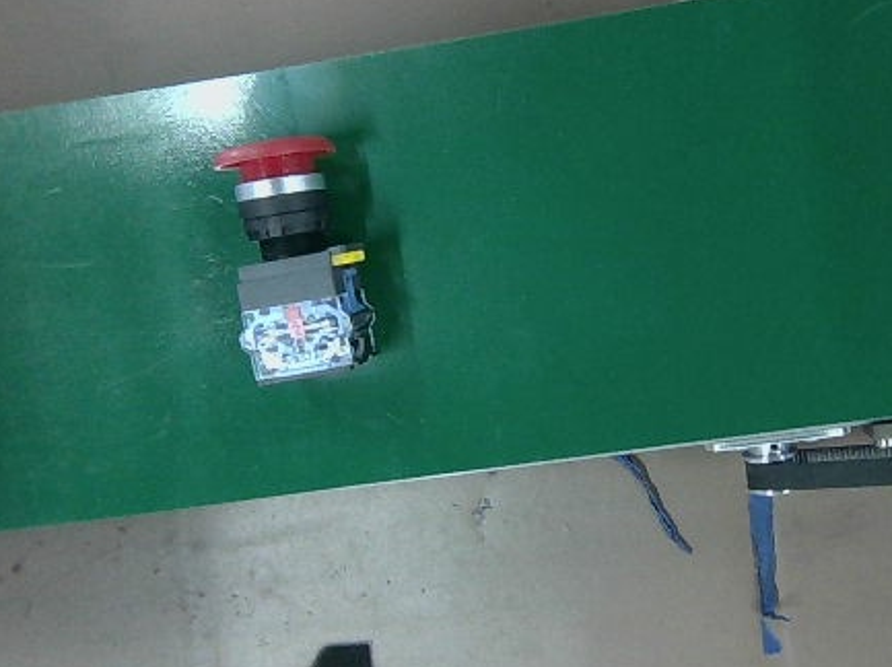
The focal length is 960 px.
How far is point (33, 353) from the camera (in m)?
0.349
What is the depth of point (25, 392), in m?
0.350
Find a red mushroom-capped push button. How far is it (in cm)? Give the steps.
Pixel: (281, 157)
Edge pixels: (215, 167), (335, 149)
Apparent size = √((335 − 215)² + (167 − 149)²) = 121 px
Actual size ≈ 4.1 cm
Distance from the camera = focal length × actual size ÷ apparent size = 960 × 4.1 ÷ 121 = 32.5 cm
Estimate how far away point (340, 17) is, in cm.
40.4
